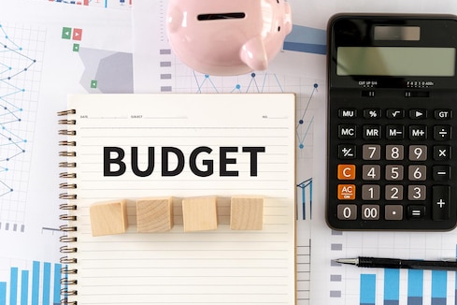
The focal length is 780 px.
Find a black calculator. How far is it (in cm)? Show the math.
Position in the image: (393, 121)
Opposite edges: (392, 229), (395, 16)
Size in pixels = sqrt((395 - 392)^2 + (229 - 16)^2) = 213 px
True size ≈ 17.4 cm
Depth = focal length * true size / size in pixels = 780 * 17.4 / 213 = 63.7 cm
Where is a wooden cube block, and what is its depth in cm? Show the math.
Position in the image: (108, 218)
Opposite edges: (92, 224), (126, 211)
Size in pixels = sqrt((126 - 92)^2 + (224 - 211)^2) = 36 px
True size ≈ 2.9 cm
Depth = focal length * true size / size in pixels = 780 * 2.9 / 36 = 62.8 cm
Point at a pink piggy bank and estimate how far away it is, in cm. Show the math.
Position in the image: (227, 20)
Opposite edges: (166, 24), (290, 14)
Size in pixels = sqrt((290 - 166)^2 + (24 - 14)^2) = 124 px
True size ≈ 9.1 cm
Depth = focal length * true size / size in pixels = 780 * 9.1 / 124 = 57.2 cm
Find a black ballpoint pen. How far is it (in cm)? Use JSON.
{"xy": [426, 264], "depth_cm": 65.3}
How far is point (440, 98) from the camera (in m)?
0.639
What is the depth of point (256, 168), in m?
0.647
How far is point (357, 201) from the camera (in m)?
0.641
